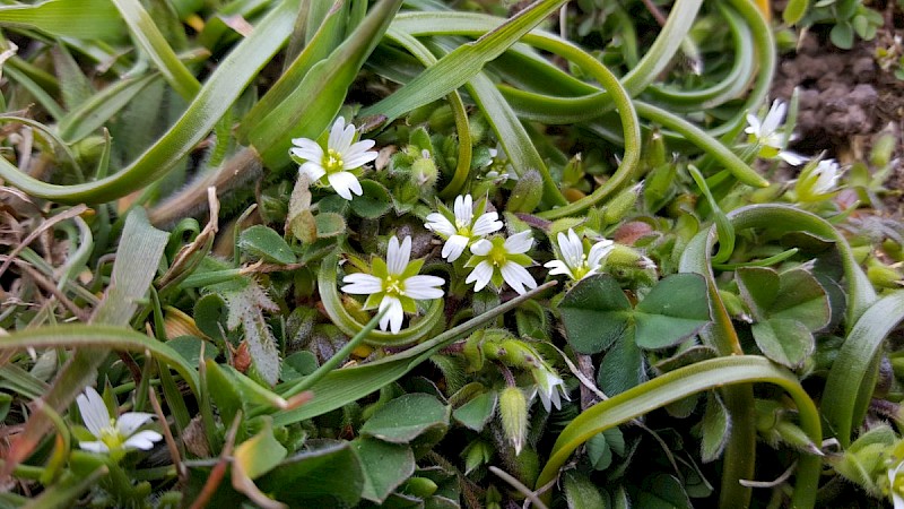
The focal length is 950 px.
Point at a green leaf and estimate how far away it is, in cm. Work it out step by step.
Position in the image: (389, 365)
Edge pixels: (274, 420), (552, 284)
Size in the image = √((552 - 274)² + (420 - 284)²) = 309 px
Physical size ≈ 3.6 cm
Distance from the camera = focal length × physical size / size in the image = 950 × 3.6 / 309 = 11.1 cm
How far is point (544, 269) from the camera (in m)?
0.125
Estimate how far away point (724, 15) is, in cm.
14.9
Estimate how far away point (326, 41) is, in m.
0.121
